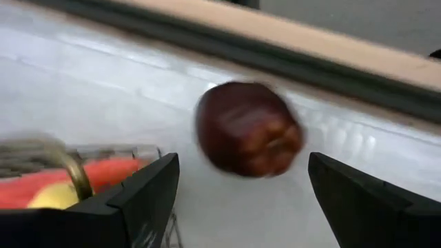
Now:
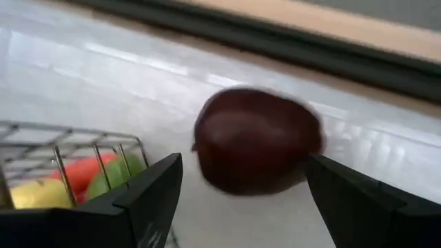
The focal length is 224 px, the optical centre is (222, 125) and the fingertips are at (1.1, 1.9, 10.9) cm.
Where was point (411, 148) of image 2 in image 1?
[381, 137]
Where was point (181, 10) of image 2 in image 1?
[153, 19]
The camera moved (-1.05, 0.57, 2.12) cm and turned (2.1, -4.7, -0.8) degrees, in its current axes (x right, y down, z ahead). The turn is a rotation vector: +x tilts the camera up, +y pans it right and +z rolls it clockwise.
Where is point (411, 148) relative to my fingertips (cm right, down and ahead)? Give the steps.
Match in image 1: (381, 137)
Lens distortion: small
With the camera's turn undone = (381, 137) rotated by (-2.1, 4.7, 0.8) degrees = (411, 149)
Parallax in y = 149 - 148 = 1 px, too small to triangulate
Depth by eye ~ 14.7 cm
Right of the camera = (x - centre x) * depth / focal length = (411 - 222) * 14.7 / 224 = 12.4 cm
Down from the camera = (y - centre y) * depth / focal length = (148 - 125) * 14.7 / 224 = 1.5 cm
From the fingertips = (right, down, depth) - fingertips = (12.4, 1.5, 14.7) - (1.1, 1.9, 10.9) = (11.3, -0.4, 3.8) cm
Would closing now pinch that exact spot? no
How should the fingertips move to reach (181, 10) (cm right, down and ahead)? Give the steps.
Match in image 1: (153, 19)
Lens distortion: small
With the camera's turn undone = (153, 19) rotated by (-2.1, 4.7, 0.8) degrees = (175, 30)
Parallax in y = 30 - 10 = 20 px
Pixels from centre = 30 - 125 = -95 px
Depth = (focal length * move down - pixels from centre * move ahead) / parallax = (224 * 0.57 - (-95) * 2.12) / 20 = (127.68 - (-201.4)) / 20 = 329.08 / 20 = 16.5 cm
Right of the camera = (x - centre x) * depth / focal length = (181 - 222) * 16.5 / 224 = -3.0 cm
Down from the camera = (y - centre y) * depth / focal length = (10 - 125) * 16.5 / 224 = -8.5 cm
From the fingertips = (right, down, depth) - fingertips = (-3.0, -8.5, 16.5) - (1.1, 1.9, 10.9) = (-4.1, -10.4, 5.6) cm
Would closing now pinch that exact spot? no
